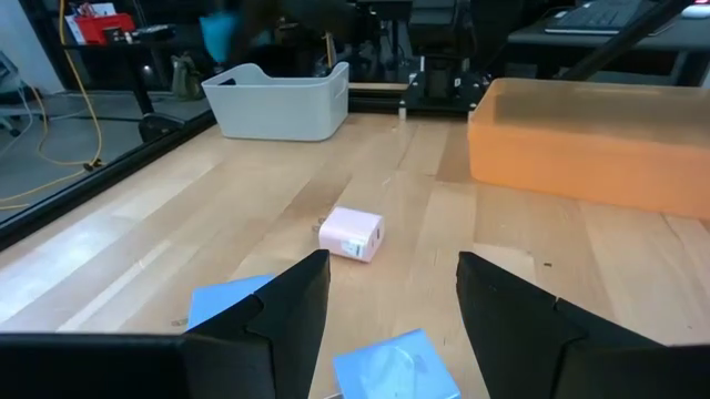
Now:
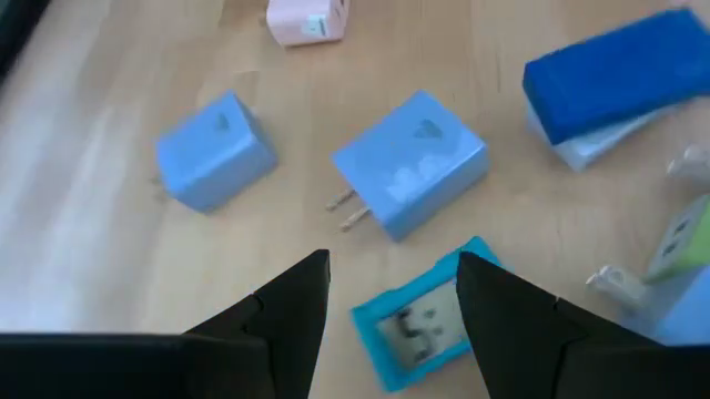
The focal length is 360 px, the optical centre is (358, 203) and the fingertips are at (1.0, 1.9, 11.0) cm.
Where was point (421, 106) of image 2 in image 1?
[416, 342]
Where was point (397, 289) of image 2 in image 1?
out of view
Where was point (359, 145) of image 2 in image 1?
[358, 355]
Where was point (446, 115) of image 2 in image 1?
[434, 358]
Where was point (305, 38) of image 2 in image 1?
[342, 252]
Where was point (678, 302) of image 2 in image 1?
out of view
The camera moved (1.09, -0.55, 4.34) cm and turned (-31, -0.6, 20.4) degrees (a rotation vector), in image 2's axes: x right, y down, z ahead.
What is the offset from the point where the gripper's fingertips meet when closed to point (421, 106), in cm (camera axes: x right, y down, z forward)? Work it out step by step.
Same point in image 1: (416, 342)
Lens distortion: small, but the parallax is too slight for a reliable depth
Depth by eye ~ 16.3 cm
Right of the camera = (x - centre x) * depth / focal length = (421 - 358) * 16.3 / 360 = 2.9 cm
Down from the camera = (y - centre y) * depth / focal length = (106 - 203) * 16.3 / 360 = -4.4 cm
Offset = (right, down, depth) - fingertips = (2.9, -4.4, 16.3) - (1.0, 1.9, 11.0) = (1.9, -6.3, 5.3) cm
Between the fingers? no
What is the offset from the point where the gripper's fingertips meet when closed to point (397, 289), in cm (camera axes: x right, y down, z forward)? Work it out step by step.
Same point in image 1: out of view, so can't triangulate
Depth by eye ~ 14.9 cm
Right of the camera = (x - centre x) * depth / focal length = (397 - 358) * 14.9 / 360 = 1.6 cm
Down from the camera = (y - centre y) * depth / focal length = (289 - 203) * 14.9 / 360 = 3.6 cm
Offset = (right, down, depth) - fingertips = (1.6, 3.6, 14.9) - (1.0, 1.9, 11.0) = (0.6, 1.7, 3.9) cm
Between the fingers? no
